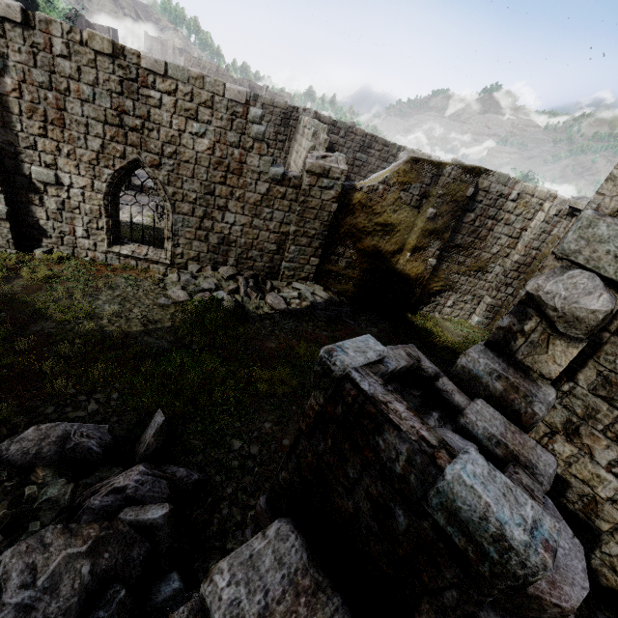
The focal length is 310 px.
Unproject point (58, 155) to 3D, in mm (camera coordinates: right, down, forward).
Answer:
(-7431, -4539, 9164)

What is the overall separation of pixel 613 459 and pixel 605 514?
1014mm

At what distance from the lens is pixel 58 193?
9688 millimetres

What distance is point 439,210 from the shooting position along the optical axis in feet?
37.5

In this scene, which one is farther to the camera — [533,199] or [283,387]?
[533,199]

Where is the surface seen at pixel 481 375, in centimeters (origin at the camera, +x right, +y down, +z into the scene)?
(155, 59, 278)

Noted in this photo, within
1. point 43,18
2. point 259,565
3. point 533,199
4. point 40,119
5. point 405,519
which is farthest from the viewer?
point 533,199

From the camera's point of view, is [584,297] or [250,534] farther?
[250,534]

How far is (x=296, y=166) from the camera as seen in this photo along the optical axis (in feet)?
47.8

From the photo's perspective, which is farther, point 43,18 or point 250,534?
point 43,18

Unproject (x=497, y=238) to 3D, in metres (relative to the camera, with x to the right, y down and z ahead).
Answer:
(7.84, -2.95, 12.84)

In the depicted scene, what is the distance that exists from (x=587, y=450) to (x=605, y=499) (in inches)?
32.1

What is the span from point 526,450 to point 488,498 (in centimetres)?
115

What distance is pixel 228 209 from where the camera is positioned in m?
10.7

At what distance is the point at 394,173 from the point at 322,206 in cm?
274

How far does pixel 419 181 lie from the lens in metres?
11.0

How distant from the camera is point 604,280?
8.94 feet

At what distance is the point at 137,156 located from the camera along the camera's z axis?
31.0 feet

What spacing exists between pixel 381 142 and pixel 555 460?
20544 millimetres

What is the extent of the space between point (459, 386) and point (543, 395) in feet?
2.16

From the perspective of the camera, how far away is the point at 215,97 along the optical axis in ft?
29.3

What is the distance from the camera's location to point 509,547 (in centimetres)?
126

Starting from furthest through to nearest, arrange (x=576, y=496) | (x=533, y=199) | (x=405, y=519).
(x=533, y=199) > (x=576, y=496) > (x=405, y=519)
